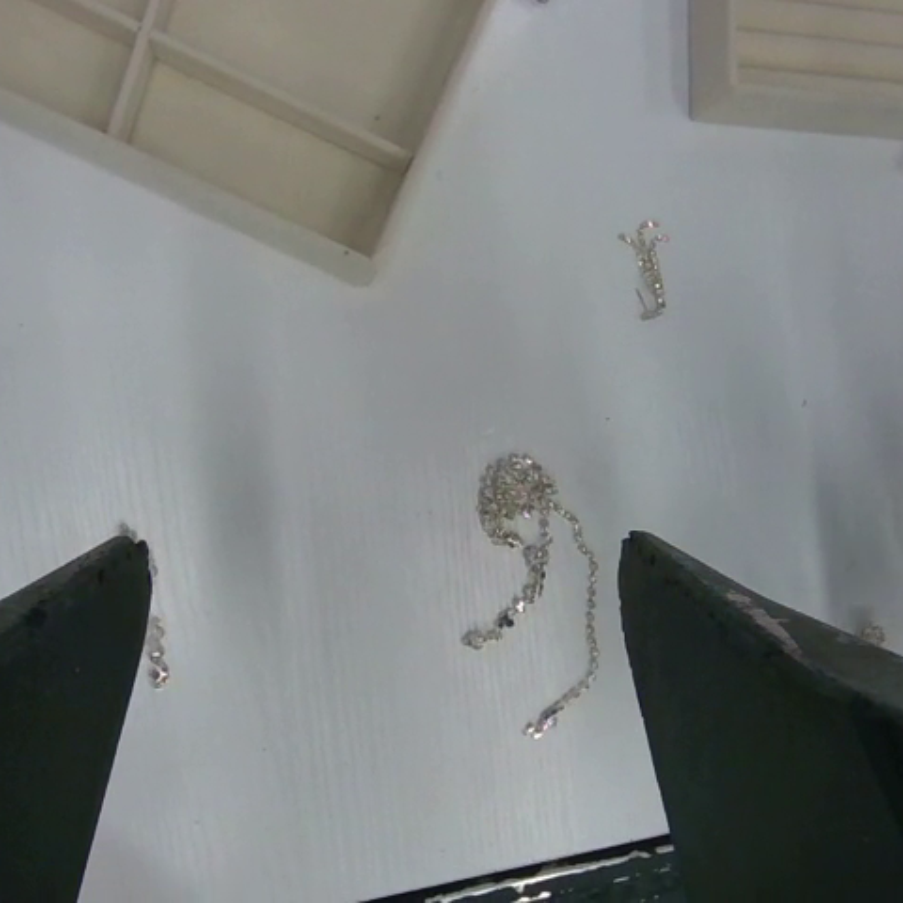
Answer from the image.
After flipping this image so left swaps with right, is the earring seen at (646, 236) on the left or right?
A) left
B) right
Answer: A
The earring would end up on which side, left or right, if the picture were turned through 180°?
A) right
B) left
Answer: B
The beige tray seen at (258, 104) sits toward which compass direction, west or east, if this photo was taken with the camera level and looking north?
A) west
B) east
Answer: A
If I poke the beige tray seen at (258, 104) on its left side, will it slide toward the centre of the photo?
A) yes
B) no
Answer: A
